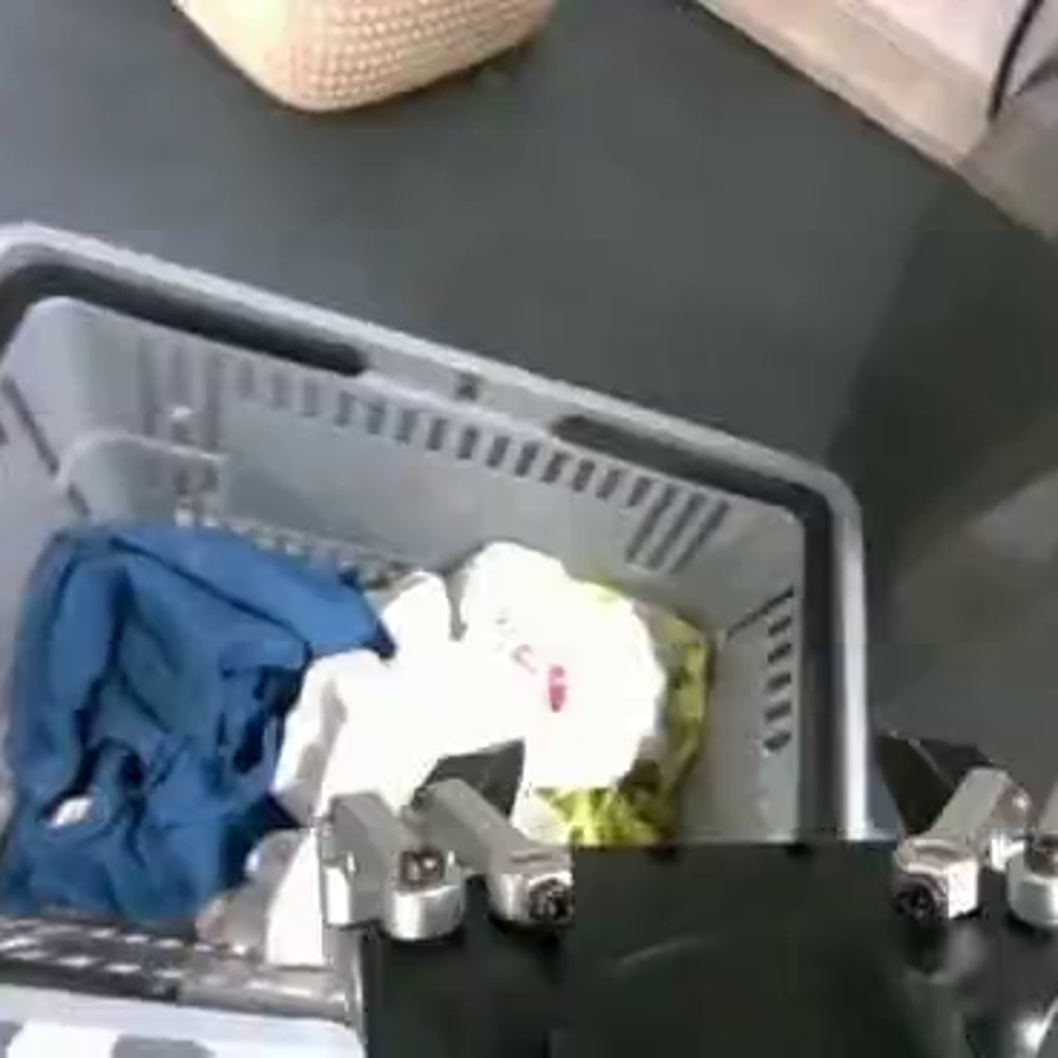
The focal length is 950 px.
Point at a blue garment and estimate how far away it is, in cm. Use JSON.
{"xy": [165, 691], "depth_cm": 47.6}
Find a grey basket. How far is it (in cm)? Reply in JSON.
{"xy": [326, 432], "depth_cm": 51.0}
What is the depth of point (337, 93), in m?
0.836
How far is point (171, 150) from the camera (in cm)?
77.1
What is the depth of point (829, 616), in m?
0.486
